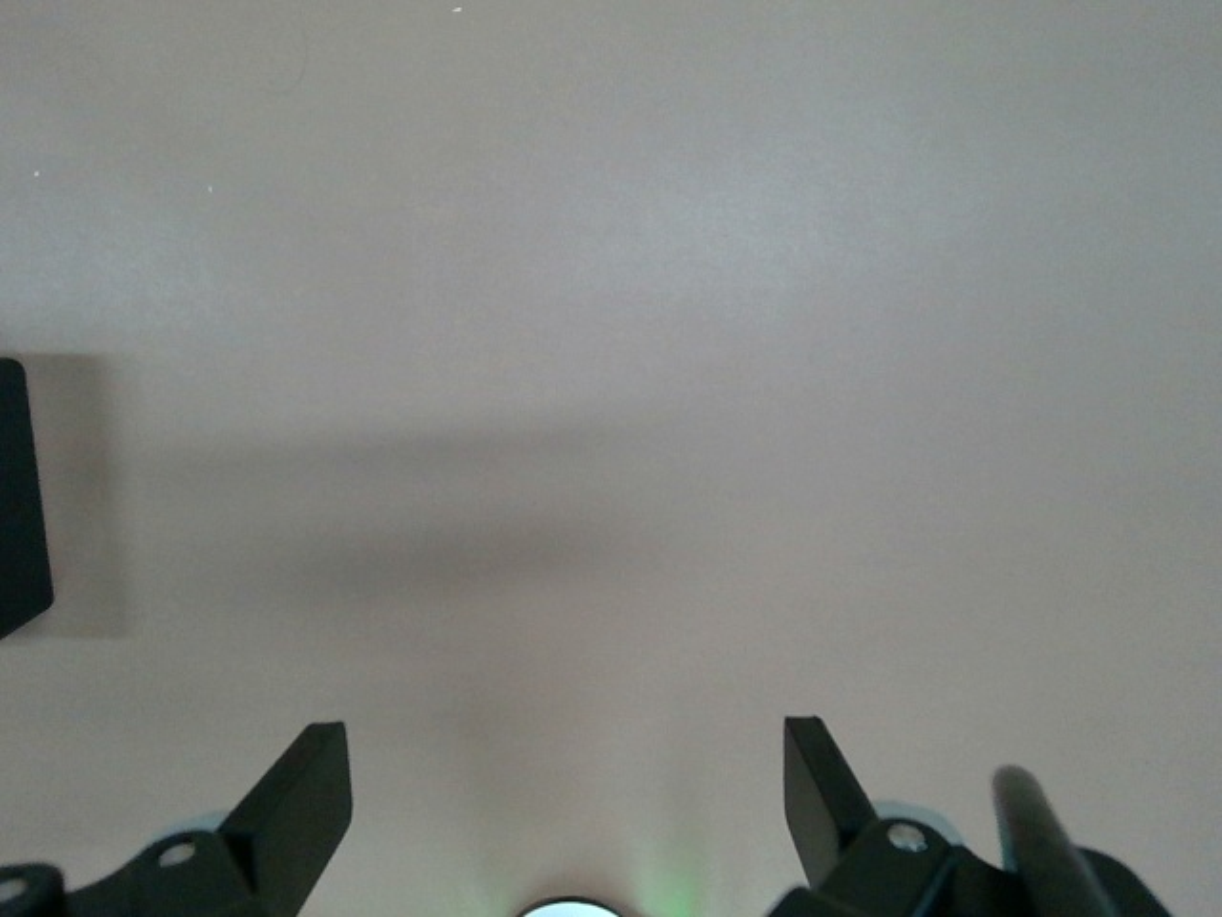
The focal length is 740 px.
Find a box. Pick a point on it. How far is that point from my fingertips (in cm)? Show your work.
Where the fingertips would meet: pixel (567, 730), depth ≈ 16.4 cm
Box: pixel (18, 497), depth ≈ 60.2 cm
Ahead = object depth - fingertip depth = 60.2 - 16.4 = 43.8 cm
Right of the fingertips ≈ -48.1 cm
Down from the fingertips ≈ -3.0 cm
Total distance = √(ahead² + right² + down²) = √(43.8² + (-48.1)² + (-3.0)²) = 65.1 cm
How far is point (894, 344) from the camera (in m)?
0.602
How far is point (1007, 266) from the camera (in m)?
0.588
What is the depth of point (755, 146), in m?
0.574
